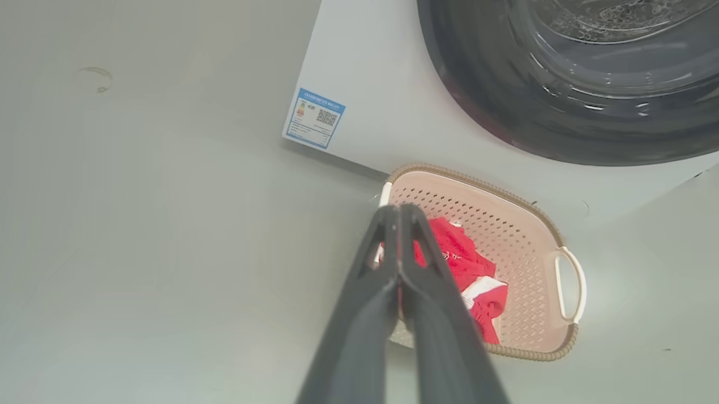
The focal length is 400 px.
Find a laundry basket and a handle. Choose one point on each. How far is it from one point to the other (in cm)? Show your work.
Laundry basket: at (512, 231), depth ≈ 66.8 cm
Handle: at (562, 251), depth ≈ 61.2 cm
Difference in the image plane ≈ 6.8 cm
Depth difference = 66.8 − 61.2 = 5.6 cm
Straight-line distance = √(difference in the image plane² + depth difference²) = √(6.8² + 5.6²) = 8.8 cm
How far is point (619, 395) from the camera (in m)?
0.694
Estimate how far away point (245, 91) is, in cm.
69.7
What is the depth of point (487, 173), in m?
0.669
